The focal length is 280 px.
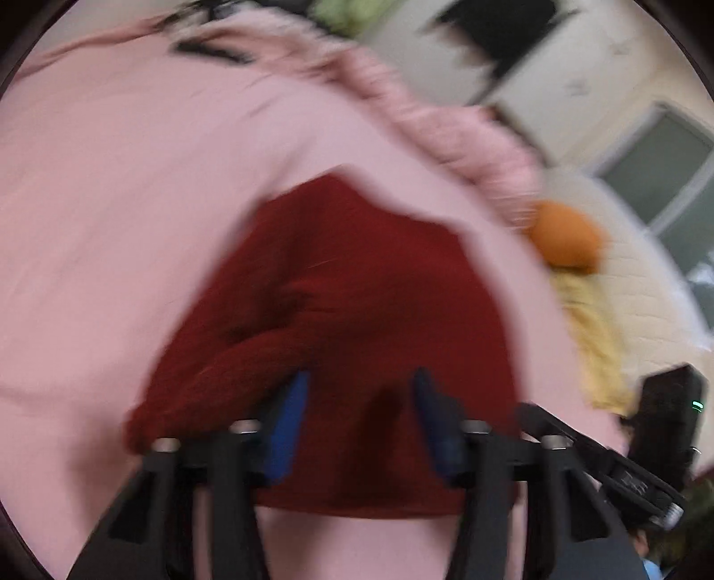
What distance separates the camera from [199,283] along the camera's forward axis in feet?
0.534

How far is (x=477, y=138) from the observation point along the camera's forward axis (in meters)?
0.632

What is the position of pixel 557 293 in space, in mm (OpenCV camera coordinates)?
(713, -34, 780)

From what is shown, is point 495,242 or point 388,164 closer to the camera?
point 388,164

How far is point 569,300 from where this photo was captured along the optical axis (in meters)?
0.738

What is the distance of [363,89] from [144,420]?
0.879 m

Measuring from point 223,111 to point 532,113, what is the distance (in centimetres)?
165.3

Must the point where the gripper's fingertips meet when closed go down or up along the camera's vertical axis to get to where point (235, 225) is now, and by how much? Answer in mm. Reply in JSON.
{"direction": "up", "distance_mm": 99}

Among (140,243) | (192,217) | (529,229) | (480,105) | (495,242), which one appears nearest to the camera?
(140,243)

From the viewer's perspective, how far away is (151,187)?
0.565 feet

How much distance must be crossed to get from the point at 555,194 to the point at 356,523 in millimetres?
1847

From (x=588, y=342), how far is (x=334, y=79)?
1132 millimetres

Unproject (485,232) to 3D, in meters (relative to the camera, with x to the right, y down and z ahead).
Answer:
(0.308, -0.168, 0.587)

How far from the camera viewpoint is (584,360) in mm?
598

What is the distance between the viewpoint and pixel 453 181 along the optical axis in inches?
27.31

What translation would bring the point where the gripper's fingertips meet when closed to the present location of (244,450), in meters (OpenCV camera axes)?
(-0.029, 0.004, -0.071)

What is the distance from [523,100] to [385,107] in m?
1.128

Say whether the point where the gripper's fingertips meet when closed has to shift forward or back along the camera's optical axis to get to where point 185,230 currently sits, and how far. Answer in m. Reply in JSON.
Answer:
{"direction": "forward", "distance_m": 0.045}

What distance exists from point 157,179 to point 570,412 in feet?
2.378

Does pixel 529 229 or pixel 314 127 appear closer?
pixel 314 127

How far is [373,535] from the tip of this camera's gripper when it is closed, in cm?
11.9

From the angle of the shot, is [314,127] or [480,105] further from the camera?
[480,105]

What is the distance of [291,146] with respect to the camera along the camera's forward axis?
1.047 feet

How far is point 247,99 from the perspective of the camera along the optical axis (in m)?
0.340

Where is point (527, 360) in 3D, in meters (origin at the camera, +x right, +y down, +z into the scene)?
(0.279, 0.093, 0.377)

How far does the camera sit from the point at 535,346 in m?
0.424

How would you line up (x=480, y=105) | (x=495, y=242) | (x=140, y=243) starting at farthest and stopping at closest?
(x=480, y=105) → (x=495, y=242) → (x=140, y=243)
